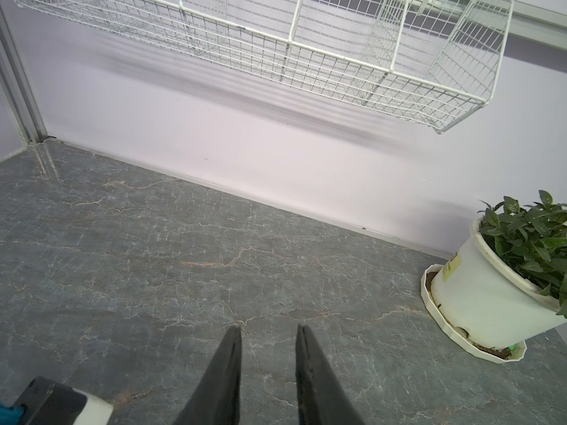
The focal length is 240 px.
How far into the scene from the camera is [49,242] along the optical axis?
1.092 ft

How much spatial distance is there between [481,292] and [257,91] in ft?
1.567

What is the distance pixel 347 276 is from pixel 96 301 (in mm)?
395

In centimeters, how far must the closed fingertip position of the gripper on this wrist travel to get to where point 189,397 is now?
24.0

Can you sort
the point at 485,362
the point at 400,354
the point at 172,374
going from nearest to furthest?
the point at 172,374 < the point at 400,354 < the point at 485,362

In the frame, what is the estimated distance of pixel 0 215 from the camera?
340 millimetres

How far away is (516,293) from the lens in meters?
0.347

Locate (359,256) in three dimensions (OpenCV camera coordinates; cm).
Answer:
(15.2, 8.2, 49.9)

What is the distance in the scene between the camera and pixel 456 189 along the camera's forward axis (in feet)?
1.706

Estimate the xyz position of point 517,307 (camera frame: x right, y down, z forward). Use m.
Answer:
(0.318, 0.121, 0.354)

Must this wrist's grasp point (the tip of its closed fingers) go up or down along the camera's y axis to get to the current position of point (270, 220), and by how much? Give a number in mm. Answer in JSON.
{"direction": "up", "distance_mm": 34}

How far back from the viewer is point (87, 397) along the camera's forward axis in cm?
14.5

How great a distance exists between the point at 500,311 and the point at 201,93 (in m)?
0.593

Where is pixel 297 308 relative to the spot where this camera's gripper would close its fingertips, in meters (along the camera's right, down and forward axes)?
(0.027, 0.090, 0.281)

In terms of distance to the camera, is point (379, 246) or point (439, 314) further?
point (379, 246)

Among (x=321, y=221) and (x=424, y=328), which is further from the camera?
(x=321, y=221)

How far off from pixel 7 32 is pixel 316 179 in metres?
0.660

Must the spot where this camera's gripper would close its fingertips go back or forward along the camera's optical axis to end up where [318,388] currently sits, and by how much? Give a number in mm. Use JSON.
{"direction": "back", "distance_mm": 30}

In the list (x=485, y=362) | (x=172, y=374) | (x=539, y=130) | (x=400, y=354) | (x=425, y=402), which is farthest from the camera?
(x=539, y=130)

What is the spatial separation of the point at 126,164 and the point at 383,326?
587 millimetres

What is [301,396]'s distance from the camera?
3.22 inches

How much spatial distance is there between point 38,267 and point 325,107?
0.508 m

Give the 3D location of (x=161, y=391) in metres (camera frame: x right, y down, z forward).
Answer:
(-0.135, 0.184, 0.257)

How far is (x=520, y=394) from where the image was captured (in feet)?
1.265

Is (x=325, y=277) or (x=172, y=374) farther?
(x=325, y=277)

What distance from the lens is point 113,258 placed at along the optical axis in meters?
0.346

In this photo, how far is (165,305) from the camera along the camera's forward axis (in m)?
0.320
